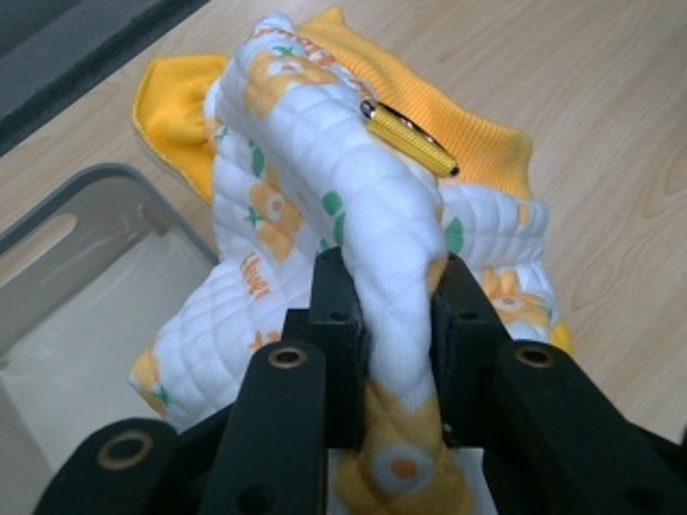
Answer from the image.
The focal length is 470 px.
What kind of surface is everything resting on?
Things are resting on a light wood-grain surface.

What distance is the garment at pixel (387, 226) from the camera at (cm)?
9.0

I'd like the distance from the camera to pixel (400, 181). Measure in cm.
9.4

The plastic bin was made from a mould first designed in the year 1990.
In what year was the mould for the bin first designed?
1990

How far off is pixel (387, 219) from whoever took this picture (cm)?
9.0

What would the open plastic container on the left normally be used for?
It is normally used for storing or carrying things.

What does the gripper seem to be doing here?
Picking up a garment

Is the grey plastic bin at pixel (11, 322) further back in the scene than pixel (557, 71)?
no

